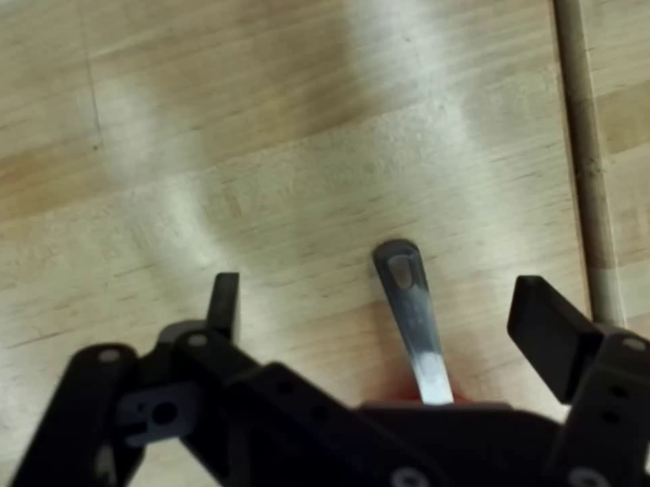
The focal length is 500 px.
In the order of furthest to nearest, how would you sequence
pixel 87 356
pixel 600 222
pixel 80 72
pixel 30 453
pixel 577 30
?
pixel 600 222
pixel 577 30
pixel 80 72
pixel 87 356
pixel 30 453

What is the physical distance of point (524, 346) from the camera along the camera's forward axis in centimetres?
15.8

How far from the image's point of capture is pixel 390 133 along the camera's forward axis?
0.208 metres

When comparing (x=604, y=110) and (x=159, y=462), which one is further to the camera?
(x=159, y=462)

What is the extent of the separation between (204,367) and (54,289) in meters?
0.141

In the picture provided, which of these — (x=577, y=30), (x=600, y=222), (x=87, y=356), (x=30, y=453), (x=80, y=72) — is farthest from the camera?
(x=600, y=222)

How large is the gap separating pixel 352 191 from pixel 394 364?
3.38 inches

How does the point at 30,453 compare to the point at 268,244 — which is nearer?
the point at 30,453

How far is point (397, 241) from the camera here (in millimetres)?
220

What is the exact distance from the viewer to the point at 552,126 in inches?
8.48

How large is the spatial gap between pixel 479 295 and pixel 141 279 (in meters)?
0.152

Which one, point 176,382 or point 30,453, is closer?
point 30,453

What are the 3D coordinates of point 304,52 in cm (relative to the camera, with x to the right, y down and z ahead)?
(-0.8, -7.6, 19.6)

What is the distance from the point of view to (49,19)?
18.2 cm

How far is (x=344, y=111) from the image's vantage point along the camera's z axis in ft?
0.668

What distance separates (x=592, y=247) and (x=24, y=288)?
10.02 inches

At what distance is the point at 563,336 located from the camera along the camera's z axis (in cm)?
13.7

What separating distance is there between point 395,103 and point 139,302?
5.45 inches

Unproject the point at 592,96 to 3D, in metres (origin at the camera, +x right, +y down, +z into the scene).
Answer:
(0.110, -0.061, 0.215)

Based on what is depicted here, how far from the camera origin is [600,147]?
0.221 meters

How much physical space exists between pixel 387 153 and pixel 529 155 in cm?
6.1

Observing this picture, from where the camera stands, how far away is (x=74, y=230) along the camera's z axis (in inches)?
8.00

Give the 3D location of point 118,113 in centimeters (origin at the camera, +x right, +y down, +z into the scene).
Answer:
(-8.3, -5.2, 19.3)
